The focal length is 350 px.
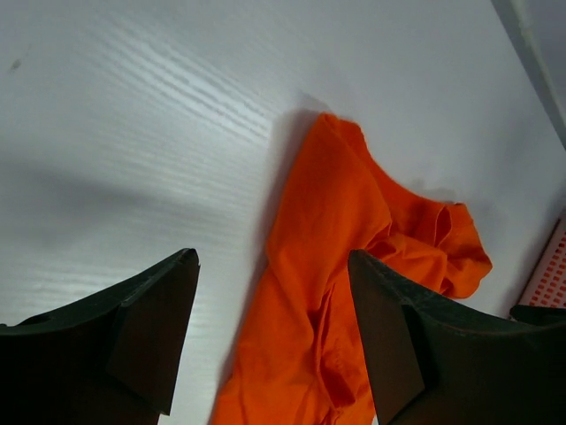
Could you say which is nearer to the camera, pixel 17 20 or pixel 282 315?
pixel 17 20

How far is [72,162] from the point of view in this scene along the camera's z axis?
0.459 feet

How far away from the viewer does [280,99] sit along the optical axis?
188mm

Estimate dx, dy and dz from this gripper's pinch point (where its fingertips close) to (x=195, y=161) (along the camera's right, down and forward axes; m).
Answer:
(-0.039, -0.044, 0.021)

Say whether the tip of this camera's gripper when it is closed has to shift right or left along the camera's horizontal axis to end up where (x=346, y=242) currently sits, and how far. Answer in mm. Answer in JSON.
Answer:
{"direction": "right", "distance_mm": 43}

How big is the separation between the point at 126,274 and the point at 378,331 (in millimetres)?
124

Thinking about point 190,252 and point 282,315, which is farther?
point 282,315

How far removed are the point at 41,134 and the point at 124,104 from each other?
0.108 ft

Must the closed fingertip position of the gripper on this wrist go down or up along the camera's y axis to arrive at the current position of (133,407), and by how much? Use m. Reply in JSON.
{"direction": "down", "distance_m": 0.032}

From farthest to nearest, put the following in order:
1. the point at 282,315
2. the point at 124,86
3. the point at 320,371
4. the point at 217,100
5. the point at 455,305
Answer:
the point at 320,371 → the point at 282,315 → the point at 217,100 → the point at 124,86 → the point at 455,305

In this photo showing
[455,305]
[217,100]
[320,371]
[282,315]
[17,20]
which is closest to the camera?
[455,305]

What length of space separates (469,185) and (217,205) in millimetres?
275

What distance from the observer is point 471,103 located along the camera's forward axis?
0.302m

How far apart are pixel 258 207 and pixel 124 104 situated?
0.289ft

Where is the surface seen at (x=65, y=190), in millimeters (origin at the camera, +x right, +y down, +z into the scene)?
(-91, -11, 141)

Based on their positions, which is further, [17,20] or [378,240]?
[378,240]

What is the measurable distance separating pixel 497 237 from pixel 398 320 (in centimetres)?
42.6

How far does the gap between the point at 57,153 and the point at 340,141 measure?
5.29 inches

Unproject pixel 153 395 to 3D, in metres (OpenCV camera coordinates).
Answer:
(-0.038, 0.051, 0.099)

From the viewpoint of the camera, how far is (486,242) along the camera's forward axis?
0.421 meters

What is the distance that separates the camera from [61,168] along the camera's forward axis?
13.8 centimetres

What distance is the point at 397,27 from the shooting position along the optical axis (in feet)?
0.728

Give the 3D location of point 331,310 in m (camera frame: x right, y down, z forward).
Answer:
(0.033, 0.066, 0.247)

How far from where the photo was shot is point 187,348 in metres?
0.204

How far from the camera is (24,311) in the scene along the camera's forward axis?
0.481ft

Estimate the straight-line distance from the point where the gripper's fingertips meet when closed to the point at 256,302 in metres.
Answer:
0.078

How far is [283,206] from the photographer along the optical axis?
7.94 inches
